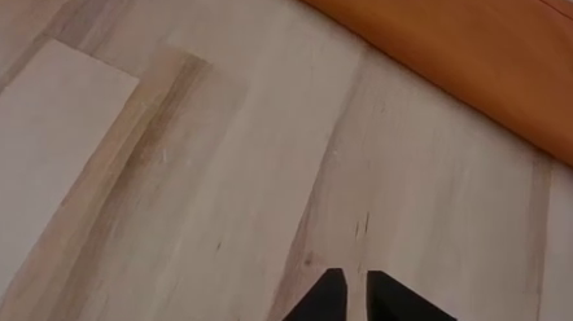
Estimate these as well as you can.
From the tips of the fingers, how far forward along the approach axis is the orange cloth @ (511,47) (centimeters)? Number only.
20.5
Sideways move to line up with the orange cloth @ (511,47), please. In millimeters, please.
117 right
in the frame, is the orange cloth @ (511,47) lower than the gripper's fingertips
no
